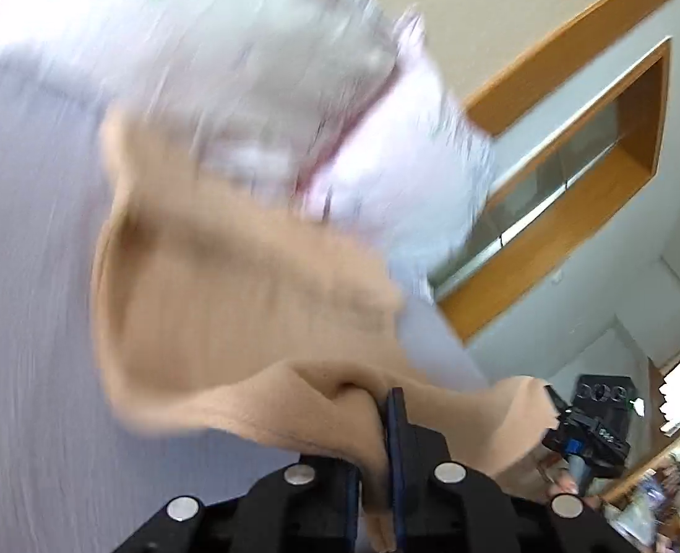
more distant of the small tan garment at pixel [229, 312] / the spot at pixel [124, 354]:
The small tan garment at pixel [229, 312]
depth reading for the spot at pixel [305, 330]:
333 millimetres
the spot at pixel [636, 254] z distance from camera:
2789 millimetres
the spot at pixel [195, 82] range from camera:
365 millimetres
